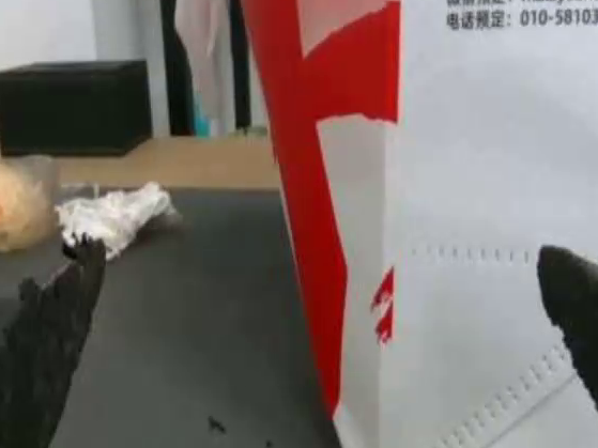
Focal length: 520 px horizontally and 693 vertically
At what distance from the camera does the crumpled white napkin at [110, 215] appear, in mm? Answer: The camera is 462 mm from the crumpled white napkin at [110, 215].
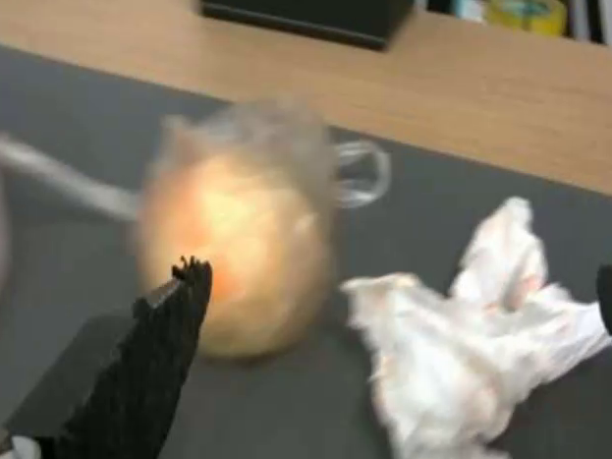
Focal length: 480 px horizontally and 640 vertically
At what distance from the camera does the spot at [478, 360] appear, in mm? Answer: The camera is 156 mm from the spot at [478, 360].
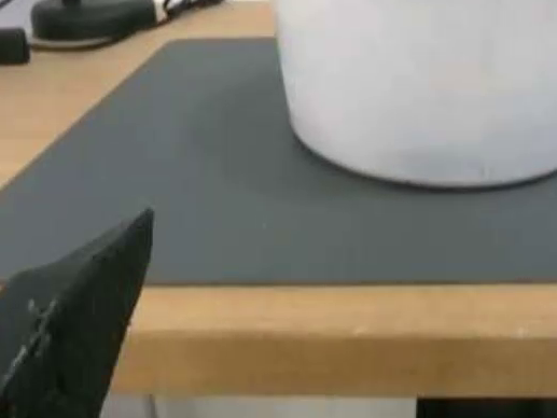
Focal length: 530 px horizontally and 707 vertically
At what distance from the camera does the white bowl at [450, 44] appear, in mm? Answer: The camera is 220 mm from the white bowl at [450, 44].
